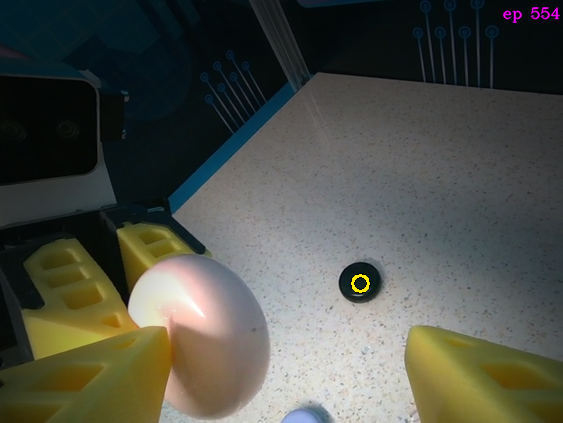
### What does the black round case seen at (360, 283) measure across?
About 4.8 centimetres

